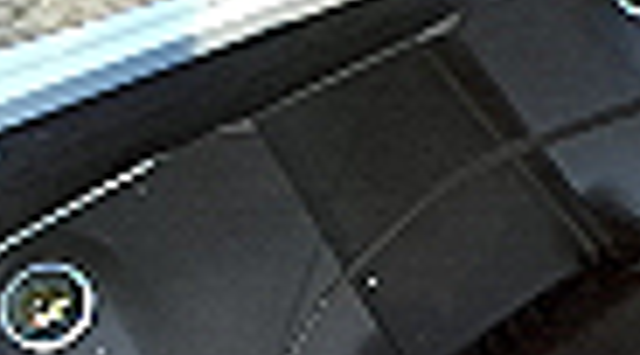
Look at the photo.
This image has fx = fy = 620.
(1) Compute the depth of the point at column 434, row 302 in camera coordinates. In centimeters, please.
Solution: 45.7 cm.
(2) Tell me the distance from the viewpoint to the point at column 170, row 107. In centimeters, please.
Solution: 72.3 cm.
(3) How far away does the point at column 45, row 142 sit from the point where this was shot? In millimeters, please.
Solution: 692 mm.
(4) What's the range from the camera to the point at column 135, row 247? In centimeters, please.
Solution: 42.8 cm.
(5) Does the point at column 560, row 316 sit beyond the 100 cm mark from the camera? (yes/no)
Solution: No.
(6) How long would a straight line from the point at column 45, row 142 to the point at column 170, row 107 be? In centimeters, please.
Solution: 13.4 cm.
